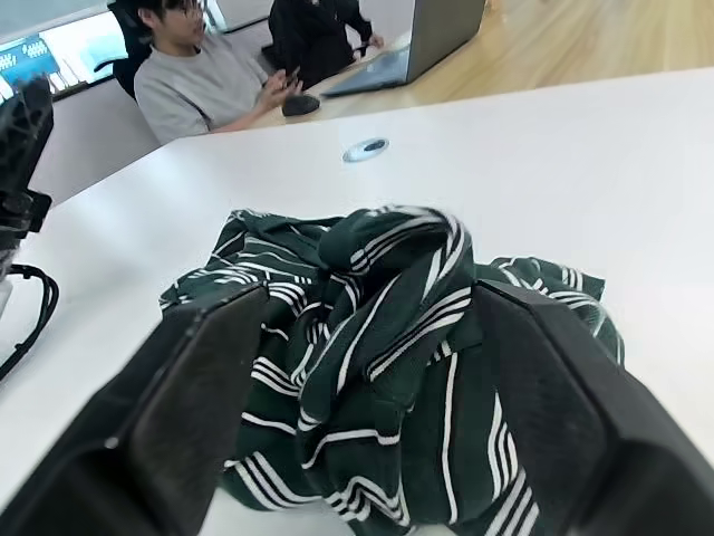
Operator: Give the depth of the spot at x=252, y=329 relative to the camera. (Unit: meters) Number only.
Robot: 0.090
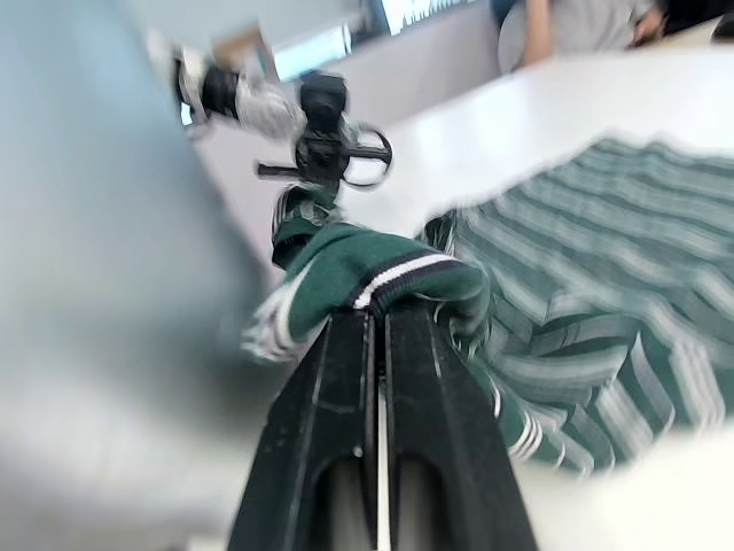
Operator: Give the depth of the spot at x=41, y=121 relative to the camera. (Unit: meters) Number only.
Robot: 0.131
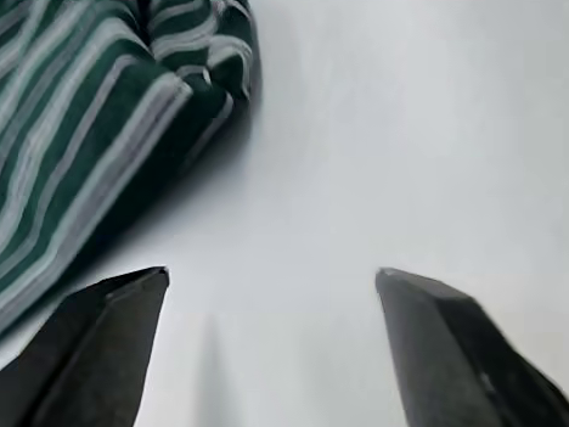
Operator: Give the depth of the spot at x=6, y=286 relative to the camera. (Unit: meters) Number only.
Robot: 0.158
